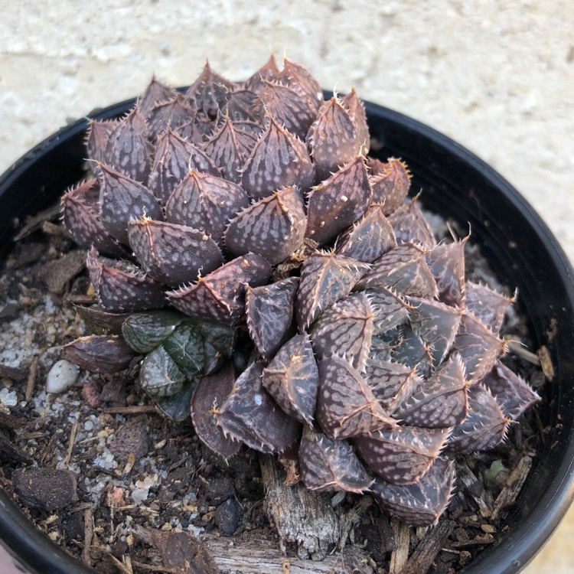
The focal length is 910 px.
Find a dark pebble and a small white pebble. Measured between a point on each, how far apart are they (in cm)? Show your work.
Dark pebble: at (45, 487), depth ≈ 17.6 cm
Small white pebble: at (61, 376), depth ≈ 19.4 cm
Gap across the image ≈ 2.0 cm
Depth gap = 19.4 - 17.6 = 1.8 cm
Straight-line distance = sqrt(gap across the image^2 + depth gap^2) = sqrt(2.0^2 + 1.8^2) = 2.7 cm
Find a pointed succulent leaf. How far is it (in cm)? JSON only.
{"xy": [222, 290], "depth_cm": 16.1}
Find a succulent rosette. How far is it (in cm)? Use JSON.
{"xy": [288, 287], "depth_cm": 16.6}
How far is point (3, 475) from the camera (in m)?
0.178
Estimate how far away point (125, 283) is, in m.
0.169
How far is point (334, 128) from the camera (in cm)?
17.0
